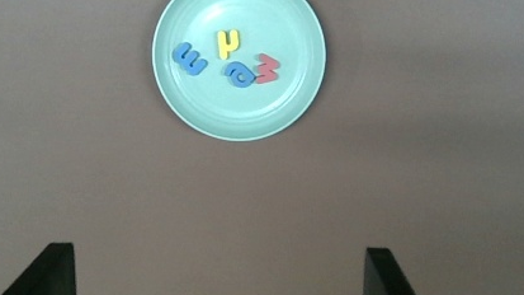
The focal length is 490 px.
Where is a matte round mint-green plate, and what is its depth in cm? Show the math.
Location: (229, 92)
Edge pixels: (152, 54), (325, 54)
Span in pixels = 325 - 152 = 173 px
Real span: about 20.0 cm
Depth = focal length * real span / span in pixels = 490 * 20.0 / 173 = 56.6 cm
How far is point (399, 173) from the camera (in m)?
0.62
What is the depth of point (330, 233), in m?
0.64
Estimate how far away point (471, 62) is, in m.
0.59
